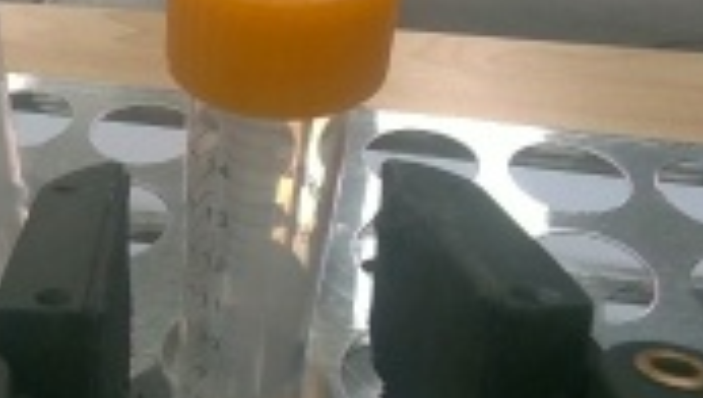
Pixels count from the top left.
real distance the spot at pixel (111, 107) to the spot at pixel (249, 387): 8.0 centimetres
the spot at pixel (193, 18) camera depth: 6.6 centimetres
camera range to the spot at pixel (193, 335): 9.2 centimetres
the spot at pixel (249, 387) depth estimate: 9.3 centimetres
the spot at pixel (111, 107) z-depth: 15.6 centimetres
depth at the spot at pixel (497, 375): 7.6 centimetres
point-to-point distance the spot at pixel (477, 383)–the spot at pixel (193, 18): 3.8 centimetres
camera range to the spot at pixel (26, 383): 6.9 centimetres
